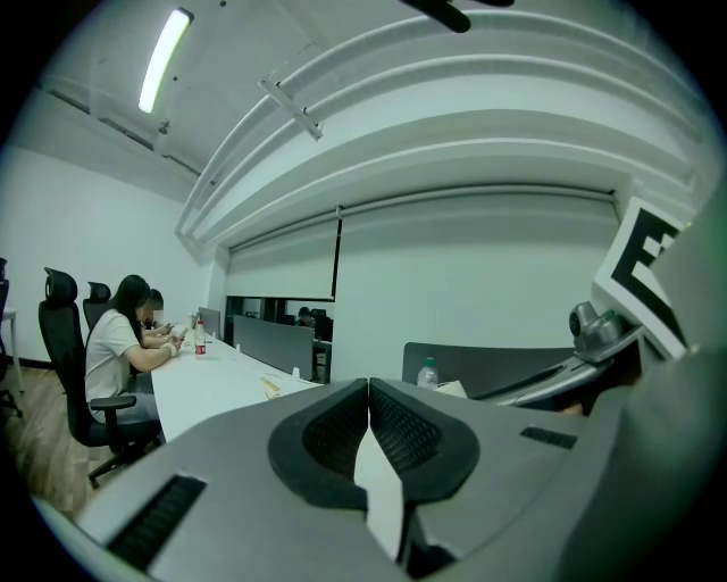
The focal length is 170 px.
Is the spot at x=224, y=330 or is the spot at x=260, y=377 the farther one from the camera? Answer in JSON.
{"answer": "spot at x=224, y=330"}

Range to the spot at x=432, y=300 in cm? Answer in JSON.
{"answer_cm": 76.5}

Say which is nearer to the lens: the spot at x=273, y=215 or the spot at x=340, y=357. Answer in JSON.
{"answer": "spot at x=340, y=357"}

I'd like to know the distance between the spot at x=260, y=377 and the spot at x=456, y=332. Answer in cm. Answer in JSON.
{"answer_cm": 92.1}

